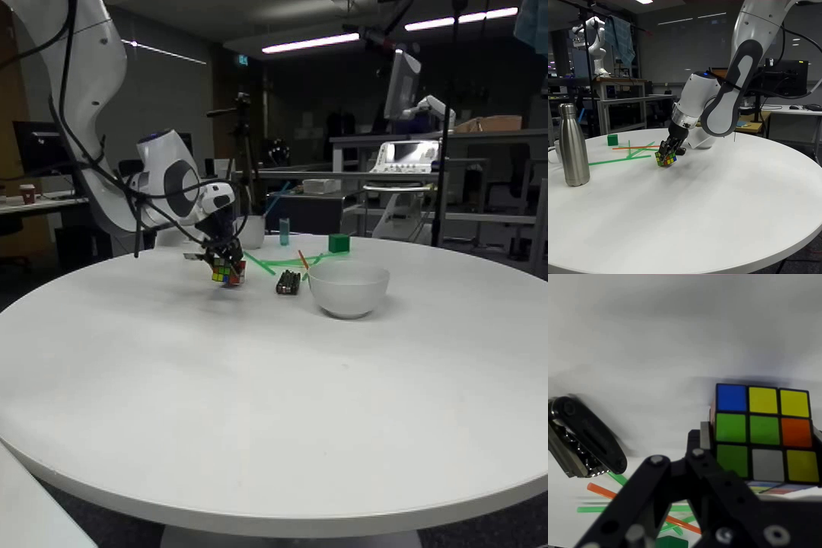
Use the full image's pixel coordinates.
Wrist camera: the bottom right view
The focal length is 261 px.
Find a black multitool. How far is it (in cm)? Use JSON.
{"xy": [586, 427], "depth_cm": 19.9}
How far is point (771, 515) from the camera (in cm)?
7.8
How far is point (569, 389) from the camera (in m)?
0.190
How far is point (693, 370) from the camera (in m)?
0.168
